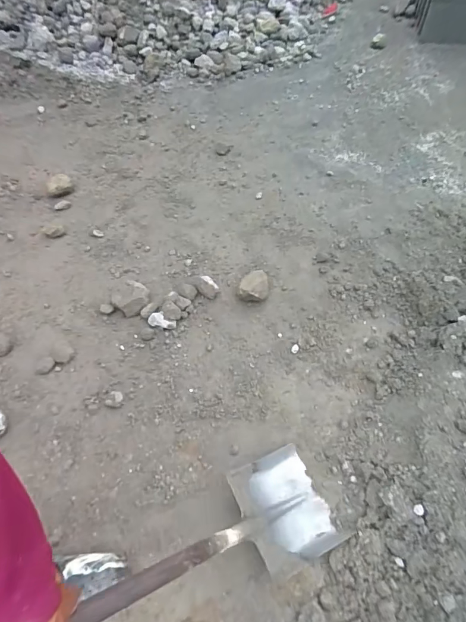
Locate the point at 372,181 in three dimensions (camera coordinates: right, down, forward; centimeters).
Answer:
(58.5, -54.5, 161.4)

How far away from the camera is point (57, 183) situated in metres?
1.66

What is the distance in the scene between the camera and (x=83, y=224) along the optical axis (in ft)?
5.02

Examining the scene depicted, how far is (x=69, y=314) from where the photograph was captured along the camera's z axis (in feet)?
4.09

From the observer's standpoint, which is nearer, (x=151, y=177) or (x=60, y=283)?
(x=60, y=283)

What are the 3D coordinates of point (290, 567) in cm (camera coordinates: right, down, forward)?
(12.1, 53.6, 80.4)

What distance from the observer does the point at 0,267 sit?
1.40 metres

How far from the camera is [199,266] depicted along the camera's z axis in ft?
4.38

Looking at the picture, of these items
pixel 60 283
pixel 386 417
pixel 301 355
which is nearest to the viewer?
pixel 386 417

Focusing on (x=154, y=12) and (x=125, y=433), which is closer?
(x=125, y=433)

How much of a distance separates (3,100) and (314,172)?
1.80m

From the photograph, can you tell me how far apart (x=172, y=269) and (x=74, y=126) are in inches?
47.85

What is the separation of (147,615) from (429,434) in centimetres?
76.7

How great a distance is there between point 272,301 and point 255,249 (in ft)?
0.78

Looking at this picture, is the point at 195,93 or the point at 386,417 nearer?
the point at 386,417

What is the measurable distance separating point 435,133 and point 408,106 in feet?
0.95

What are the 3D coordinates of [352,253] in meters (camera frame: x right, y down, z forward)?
(0.431, -0.206, 1.384)

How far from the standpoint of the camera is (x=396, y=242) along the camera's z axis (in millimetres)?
1419

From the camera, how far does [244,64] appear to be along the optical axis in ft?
7.61

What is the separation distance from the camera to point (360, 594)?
0.80m

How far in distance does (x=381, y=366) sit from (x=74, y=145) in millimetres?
1683

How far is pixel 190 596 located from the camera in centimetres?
84.4

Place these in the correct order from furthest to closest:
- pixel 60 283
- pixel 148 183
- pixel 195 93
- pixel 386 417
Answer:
1. pixel 195 93
2. pixel 148 183
3. pixel 60 283
4. pixel 386 417
